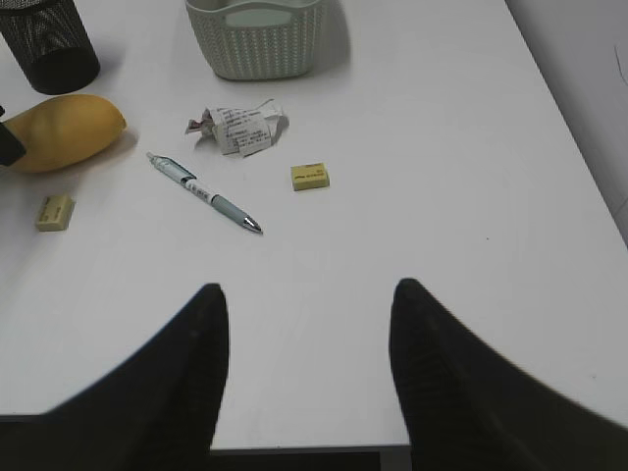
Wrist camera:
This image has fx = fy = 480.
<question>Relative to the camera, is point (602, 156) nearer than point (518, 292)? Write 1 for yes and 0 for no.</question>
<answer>0</answer>
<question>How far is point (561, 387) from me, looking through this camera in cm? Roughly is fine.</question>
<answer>roughly 33 centimeters</answer>
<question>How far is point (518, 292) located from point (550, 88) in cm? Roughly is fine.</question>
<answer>roughly 29 centimeters</answer>
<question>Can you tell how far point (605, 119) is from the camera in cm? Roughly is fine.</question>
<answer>roughly 47 centimeters</answer>
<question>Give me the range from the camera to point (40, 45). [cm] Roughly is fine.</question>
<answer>roughly 49 centimeters</answer>
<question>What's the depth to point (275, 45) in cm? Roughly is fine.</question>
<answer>roughly 50 centimeters</answer>
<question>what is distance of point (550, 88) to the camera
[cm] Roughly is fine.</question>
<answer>roughly 55 centimeters</answer>
